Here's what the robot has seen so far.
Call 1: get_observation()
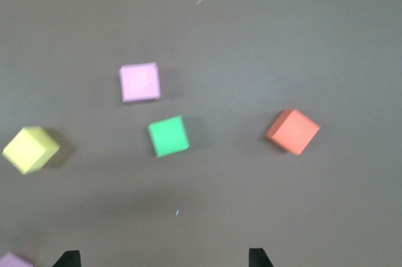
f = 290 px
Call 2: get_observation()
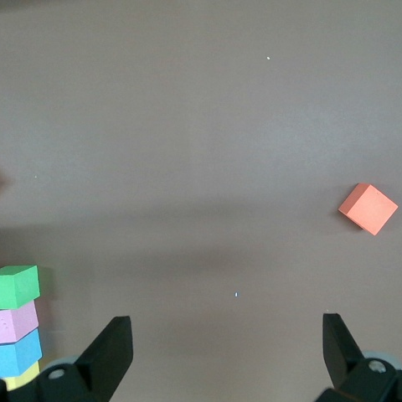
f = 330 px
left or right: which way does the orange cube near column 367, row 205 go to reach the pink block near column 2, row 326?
Left.
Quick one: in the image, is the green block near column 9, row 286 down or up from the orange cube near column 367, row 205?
Down.
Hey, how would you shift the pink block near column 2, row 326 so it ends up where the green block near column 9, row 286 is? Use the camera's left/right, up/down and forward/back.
Right: 17 mm, up: 71 mm, back: 6 mm.
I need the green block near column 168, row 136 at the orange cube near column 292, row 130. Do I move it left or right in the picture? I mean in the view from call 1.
Right.
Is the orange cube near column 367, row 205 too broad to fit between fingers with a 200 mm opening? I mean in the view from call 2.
No.
